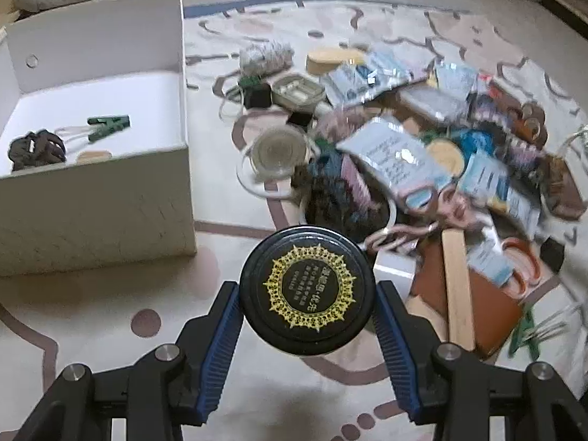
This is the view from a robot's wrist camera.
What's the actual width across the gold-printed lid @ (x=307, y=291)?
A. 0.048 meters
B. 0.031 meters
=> A.
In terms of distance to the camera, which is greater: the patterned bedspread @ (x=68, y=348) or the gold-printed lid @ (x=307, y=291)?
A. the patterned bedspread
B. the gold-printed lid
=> A.
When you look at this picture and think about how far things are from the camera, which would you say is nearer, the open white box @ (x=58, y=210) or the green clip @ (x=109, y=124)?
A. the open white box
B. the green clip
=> A.
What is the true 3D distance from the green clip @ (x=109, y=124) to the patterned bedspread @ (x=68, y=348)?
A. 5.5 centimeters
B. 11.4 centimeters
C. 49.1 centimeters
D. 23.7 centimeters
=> D.
